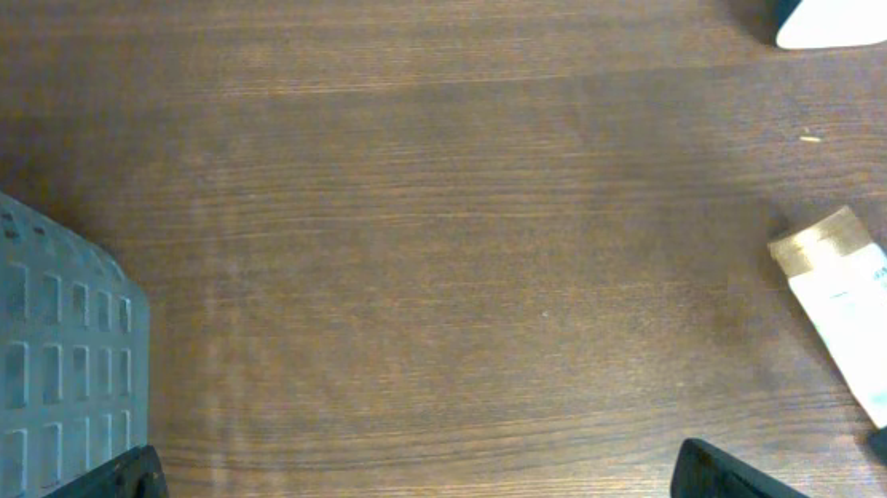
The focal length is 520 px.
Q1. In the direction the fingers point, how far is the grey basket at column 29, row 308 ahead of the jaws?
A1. 12.3 centimetres or so.

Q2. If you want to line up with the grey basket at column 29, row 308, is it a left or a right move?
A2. Looks like left.

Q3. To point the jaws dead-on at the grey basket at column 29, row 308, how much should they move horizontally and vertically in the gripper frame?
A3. You'd move 16.9 centimetres left and 3.3 centimetres down.

